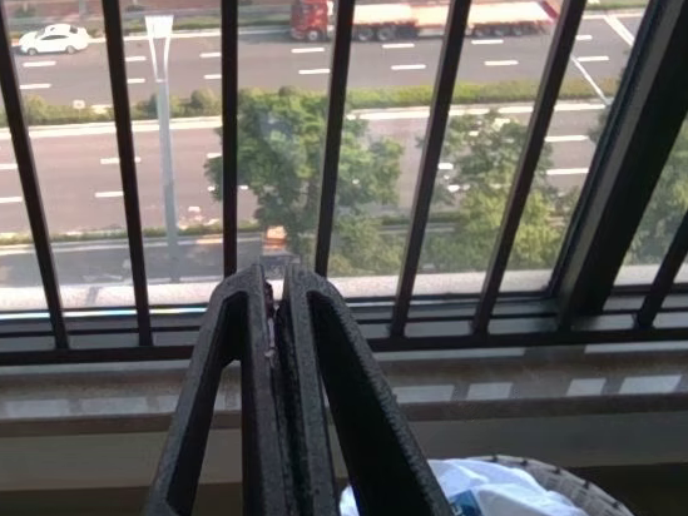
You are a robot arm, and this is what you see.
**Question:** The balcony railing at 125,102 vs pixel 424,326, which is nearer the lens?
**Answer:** The balcony railing at 125,102.

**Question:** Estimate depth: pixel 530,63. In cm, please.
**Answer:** 116.3 cm.

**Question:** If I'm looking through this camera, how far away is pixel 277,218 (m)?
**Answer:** 1.275 m.

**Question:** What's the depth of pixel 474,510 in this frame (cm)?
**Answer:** 86.1 cm.

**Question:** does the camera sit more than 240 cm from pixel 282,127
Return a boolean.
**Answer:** False

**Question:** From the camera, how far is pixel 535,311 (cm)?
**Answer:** 140.4 cm.

